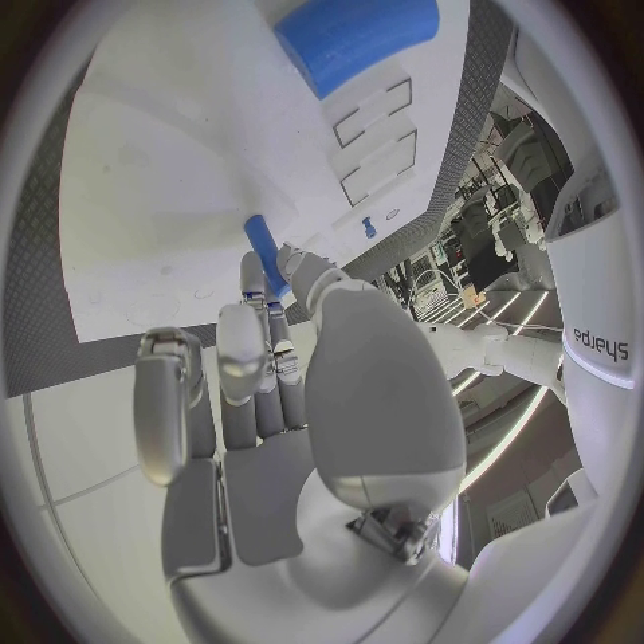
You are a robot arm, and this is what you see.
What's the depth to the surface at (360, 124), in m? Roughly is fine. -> Roughly 0.09 meters.
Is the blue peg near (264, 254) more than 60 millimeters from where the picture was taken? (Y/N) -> Y.
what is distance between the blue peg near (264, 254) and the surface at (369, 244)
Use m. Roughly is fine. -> Roughly 0.22 meters.
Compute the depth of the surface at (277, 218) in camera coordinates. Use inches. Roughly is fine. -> Roughly 6 inches.
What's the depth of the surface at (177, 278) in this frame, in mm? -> Roughly 129 millimeters.
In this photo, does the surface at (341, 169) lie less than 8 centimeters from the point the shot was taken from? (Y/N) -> N.
